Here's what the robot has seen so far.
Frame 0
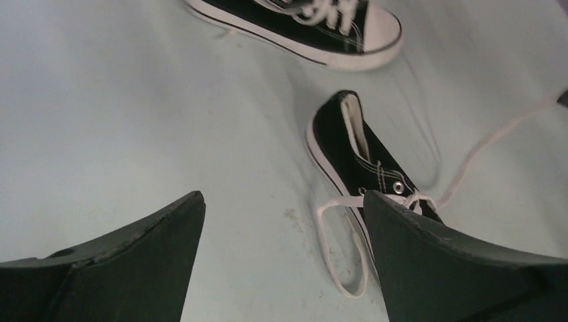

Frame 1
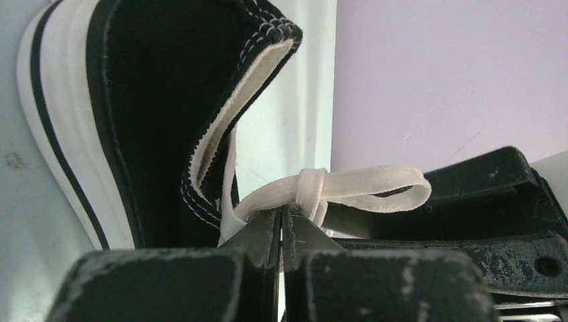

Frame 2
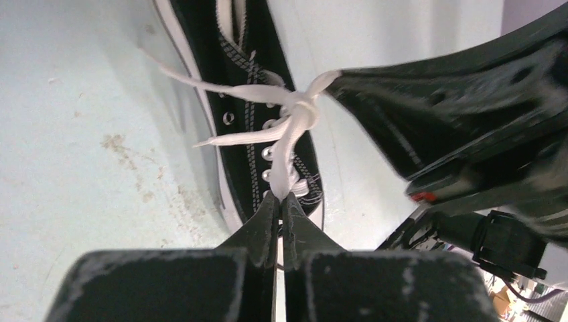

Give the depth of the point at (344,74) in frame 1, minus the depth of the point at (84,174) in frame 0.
39.8 cm.

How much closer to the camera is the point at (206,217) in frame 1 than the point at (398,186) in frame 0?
14.2 cm.

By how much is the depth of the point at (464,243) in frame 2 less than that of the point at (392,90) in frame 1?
19.5 cm.

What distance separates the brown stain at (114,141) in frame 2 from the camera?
17.0 cm.

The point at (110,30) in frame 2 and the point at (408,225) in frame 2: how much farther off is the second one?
27.2 cm.

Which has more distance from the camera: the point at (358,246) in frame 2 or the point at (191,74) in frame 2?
The point at (358,246) in frame 2.

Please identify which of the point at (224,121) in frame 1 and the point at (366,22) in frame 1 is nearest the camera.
The point at (224,121) in frame 1.

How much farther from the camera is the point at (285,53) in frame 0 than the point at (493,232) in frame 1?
18.2 cm.

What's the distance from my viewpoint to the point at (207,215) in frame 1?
10.2 cm.

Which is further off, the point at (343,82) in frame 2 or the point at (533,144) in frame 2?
The point at (343,82) in frame 2.

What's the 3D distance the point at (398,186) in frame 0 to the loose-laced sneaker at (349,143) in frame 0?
5.5 cm.

